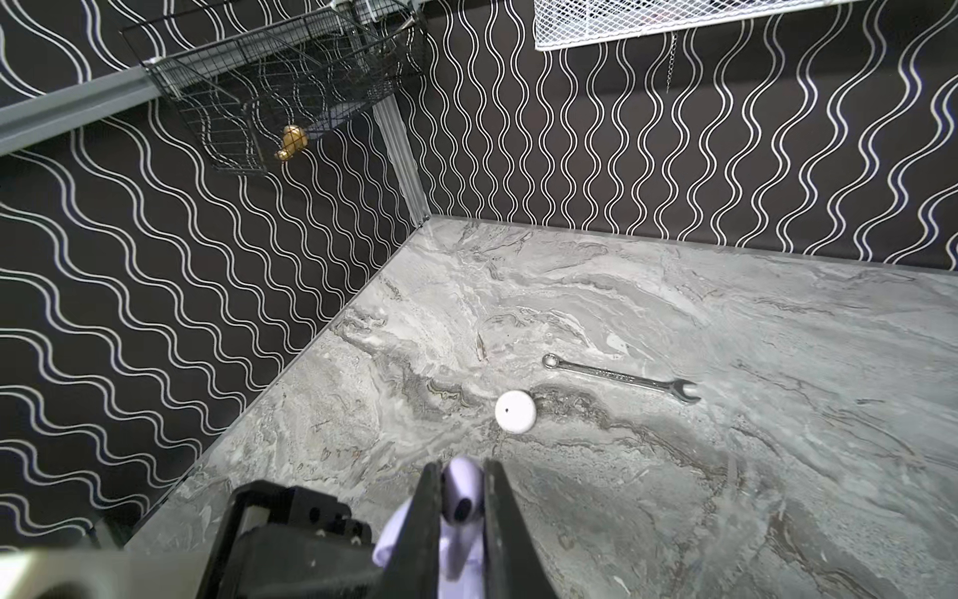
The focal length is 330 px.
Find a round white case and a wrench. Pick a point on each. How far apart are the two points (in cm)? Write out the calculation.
Round white case: pixel (514, 411), depth ≈ 39.6 cm
Wrench: pixel (619, 376), depth ≈ 41.4 cm
Offset across the image ≈ 13.8 cm
Depth offset = 41.4 - 39.6 = 1.8 cm
Distance = √(offset across the image² + depth offset²) = √(13.8² + 1.8²) = 13.9 cm
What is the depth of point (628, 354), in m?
0.435
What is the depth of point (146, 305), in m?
0.439
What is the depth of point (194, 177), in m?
0.460
